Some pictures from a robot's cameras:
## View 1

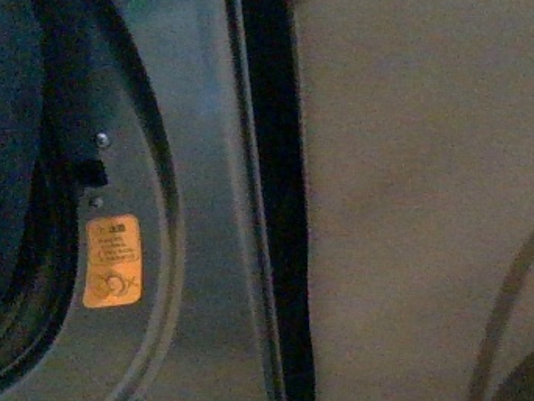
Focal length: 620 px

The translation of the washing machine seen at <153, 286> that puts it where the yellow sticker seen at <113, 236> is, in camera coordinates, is 1 inch to the left, 1 inch up and 1 inch back.
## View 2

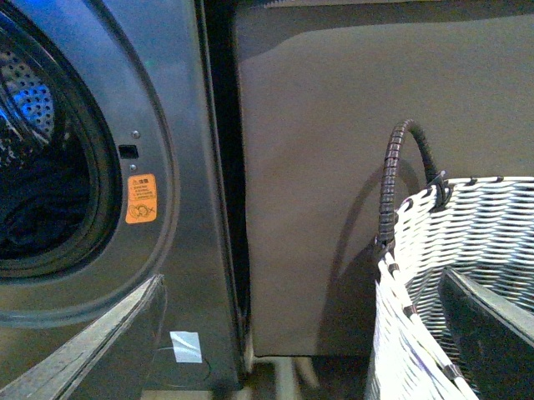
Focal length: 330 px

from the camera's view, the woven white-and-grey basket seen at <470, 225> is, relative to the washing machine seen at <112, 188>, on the right.
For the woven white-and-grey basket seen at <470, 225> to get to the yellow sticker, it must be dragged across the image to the left.
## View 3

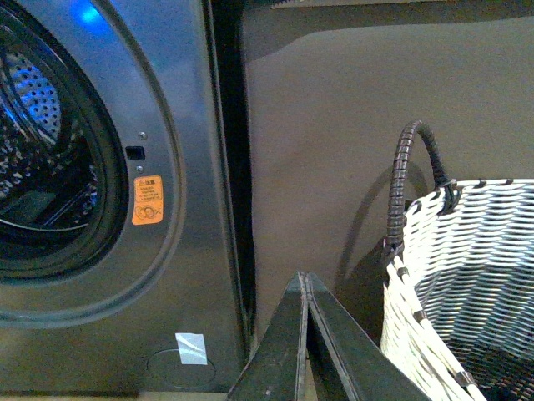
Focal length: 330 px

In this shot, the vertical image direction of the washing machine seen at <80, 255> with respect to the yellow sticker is down.
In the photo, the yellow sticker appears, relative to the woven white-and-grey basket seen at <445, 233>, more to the left.
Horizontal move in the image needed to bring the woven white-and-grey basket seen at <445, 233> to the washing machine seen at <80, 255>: left.
